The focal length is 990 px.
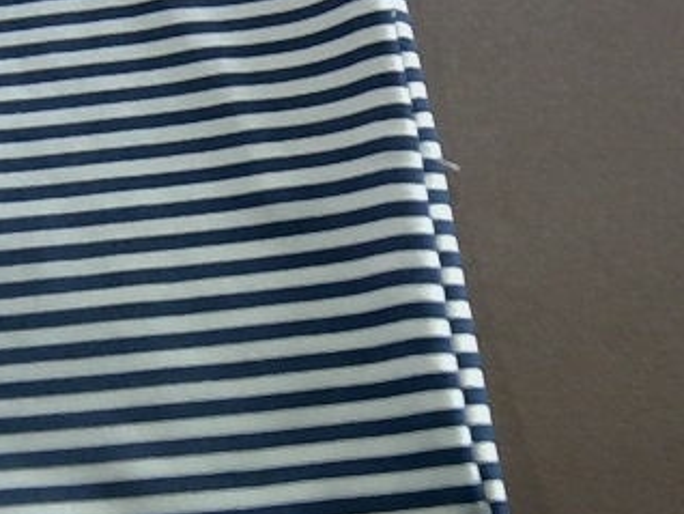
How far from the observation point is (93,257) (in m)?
0.187

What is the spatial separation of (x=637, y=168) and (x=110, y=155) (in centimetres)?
10.1

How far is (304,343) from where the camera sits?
0.582ft

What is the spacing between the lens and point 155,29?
0.660 feet

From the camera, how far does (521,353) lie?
17.7 cm

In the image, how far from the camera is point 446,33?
0.649 feet

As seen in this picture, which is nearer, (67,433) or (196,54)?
(67,433)

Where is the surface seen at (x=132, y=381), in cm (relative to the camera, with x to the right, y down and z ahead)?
(-3.7, 2.2, 17.8)

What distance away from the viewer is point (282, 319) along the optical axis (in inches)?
7.05

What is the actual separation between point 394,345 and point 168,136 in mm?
61

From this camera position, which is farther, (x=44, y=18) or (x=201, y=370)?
(x=44, y=18)

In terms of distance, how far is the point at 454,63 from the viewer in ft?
0.641

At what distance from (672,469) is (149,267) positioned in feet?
0.325

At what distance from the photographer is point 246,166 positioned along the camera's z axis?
18.9cm

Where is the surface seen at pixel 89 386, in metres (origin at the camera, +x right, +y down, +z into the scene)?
(-0.045, 0.023, 0.179)

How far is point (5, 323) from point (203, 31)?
68 mm

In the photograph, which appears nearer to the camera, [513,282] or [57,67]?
[513,282]

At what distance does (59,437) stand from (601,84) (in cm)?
12.0

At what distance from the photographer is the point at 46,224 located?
19.0 cm

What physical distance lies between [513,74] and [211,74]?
0.059 metres

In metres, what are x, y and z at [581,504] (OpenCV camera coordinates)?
(0.040, 0.042, 0.168)
